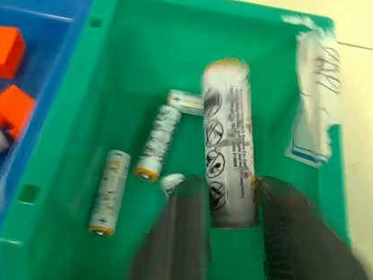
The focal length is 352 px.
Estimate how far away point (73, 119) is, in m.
0.134
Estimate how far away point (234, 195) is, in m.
0.098
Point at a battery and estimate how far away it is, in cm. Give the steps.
Location: (227, 148)
Edge pixels: (205, 144), (252, 142)
Apparent size = sqrt((252 - 205)^2 + (144 - 142)^2) = 47 px
True size: about 1.5 cm
Distance from the camera = focal length * true size / apparent size = 352 * 1.5 / 47 = 11.2 cm
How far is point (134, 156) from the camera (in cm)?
21.0
